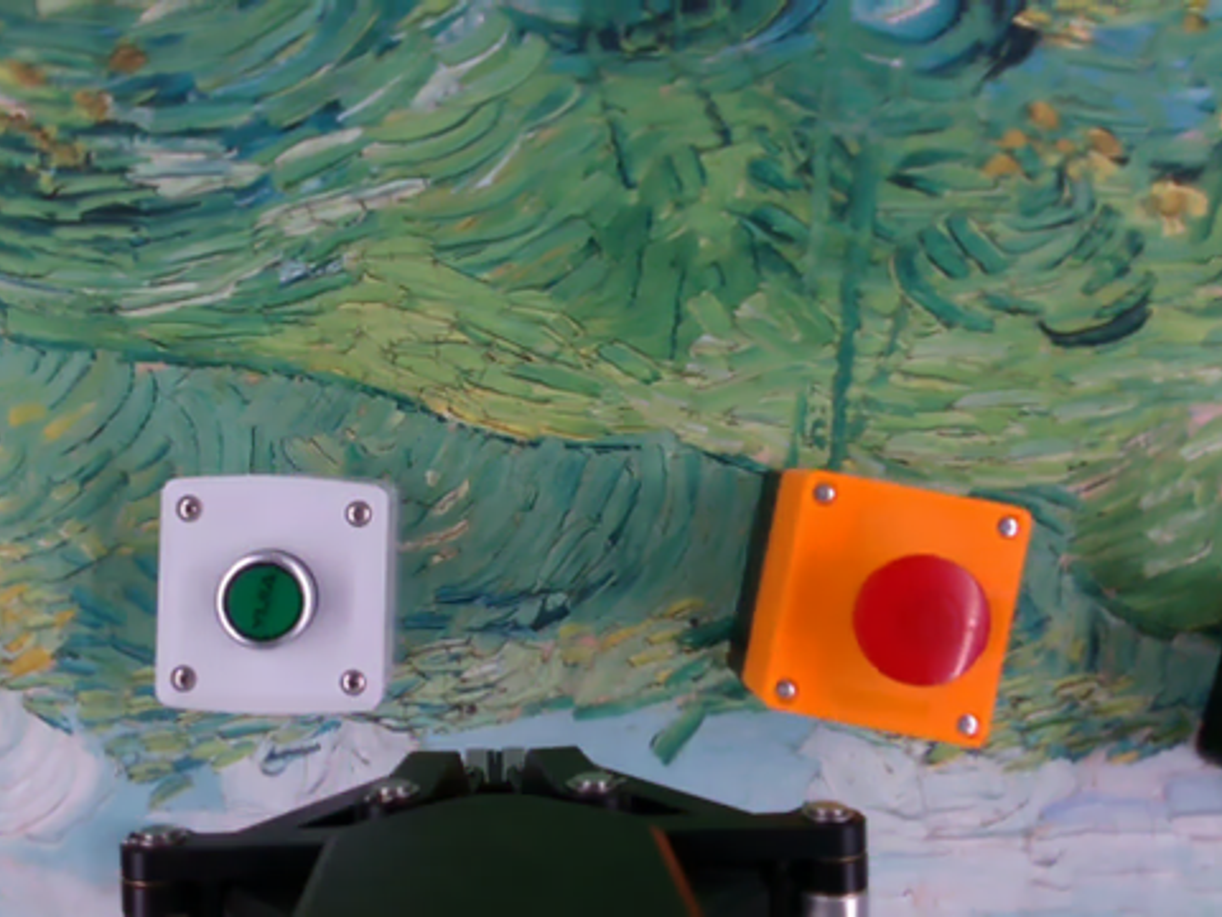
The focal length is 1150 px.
Q1. Which thirds line would the small red cap at 925,602 have to cross the centre of the frame to reach: right or left?
A) left B) right
A1. A)

Q2. Scanned at equal distance, which of the small red cap at 925,602 or the orange box at 874,638 would fill more pixels of a time-of-flight sensor's image?
A) the orange box B) the small red cap
A2. A)

